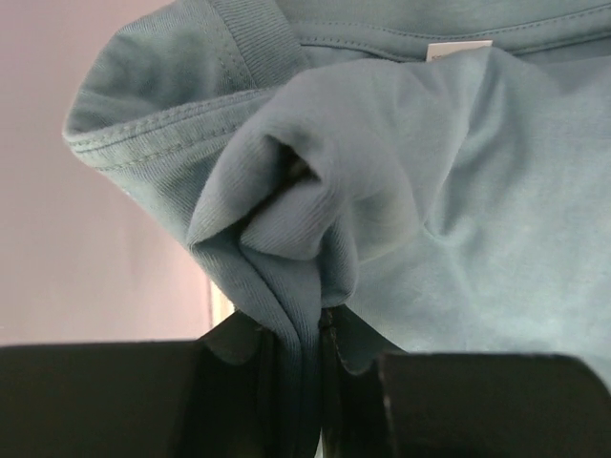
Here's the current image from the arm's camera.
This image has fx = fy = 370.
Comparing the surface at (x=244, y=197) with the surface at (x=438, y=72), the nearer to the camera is the surface at (x=244, y=197).
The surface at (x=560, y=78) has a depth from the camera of 15.6 centimetres.
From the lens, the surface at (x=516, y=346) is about 20.6 centimetres away.
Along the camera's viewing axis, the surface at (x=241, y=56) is 12.5 centimetres out.
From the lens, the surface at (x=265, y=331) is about 8.6 centimetres away.
